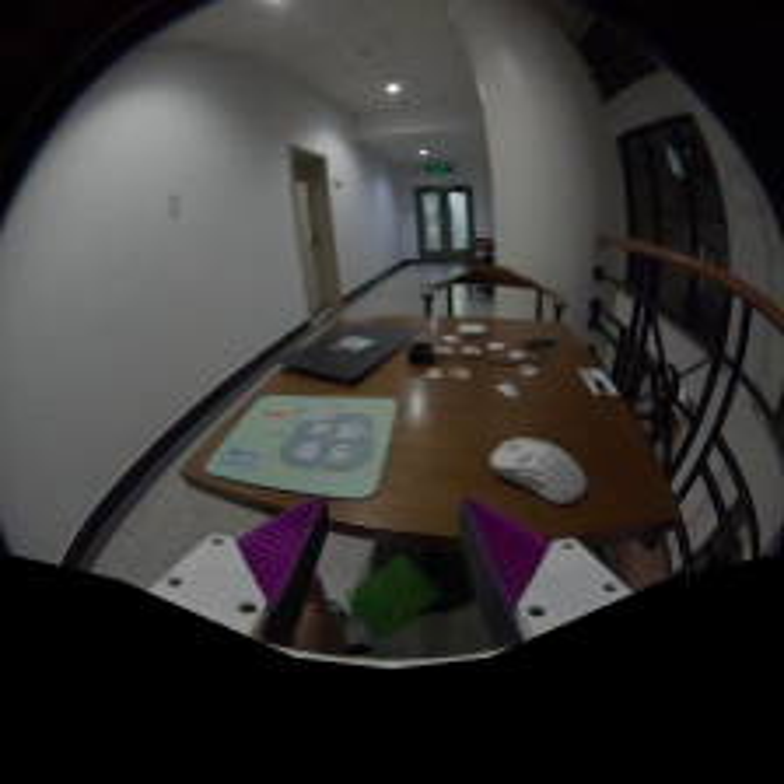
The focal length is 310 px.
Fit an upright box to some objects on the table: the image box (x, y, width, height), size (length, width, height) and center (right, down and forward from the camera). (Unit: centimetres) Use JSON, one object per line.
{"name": "white computer mouse", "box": [490, 438, 98, 66], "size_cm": [11.8, 5.3, 4.1], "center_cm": [17.1, 9.3, 31.5]}

